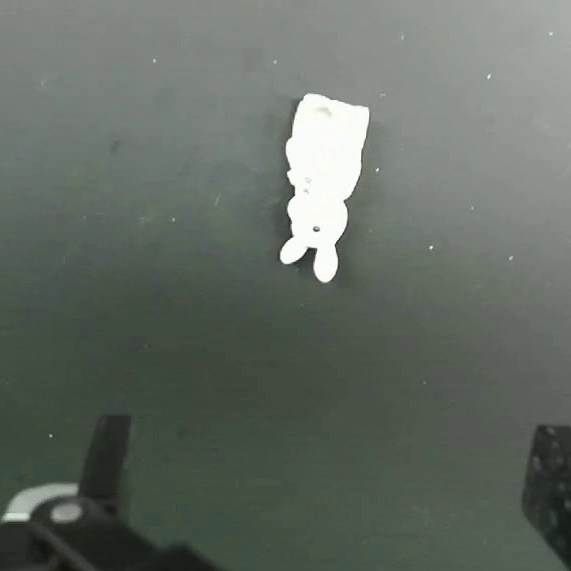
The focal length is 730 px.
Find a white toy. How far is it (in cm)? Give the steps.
Location: (326, 164)
Edge pixels: (298, 259), (337, 100)
Apparent size = sqrt((337 - 298)^2 + (259 - 100)^2) = 164 px
Physical size: about 9.1 cm
Depth = focal length * physical size / apparent size = 730 * 9.1 / 164 = 40.5 cm
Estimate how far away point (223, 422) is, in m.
0.500
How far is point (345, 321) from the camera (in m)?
0.457
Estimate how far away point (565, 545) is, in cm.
14.6
